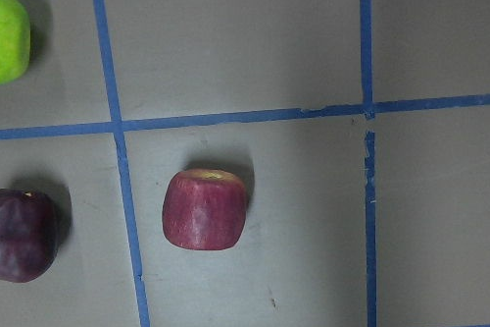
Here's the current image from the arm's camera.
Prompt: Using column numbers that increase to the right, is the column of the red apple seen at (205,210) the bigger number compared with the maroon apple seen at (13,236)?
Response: yes

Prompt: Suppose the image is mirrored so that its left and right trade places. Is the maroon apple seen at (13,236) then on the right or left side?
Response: right

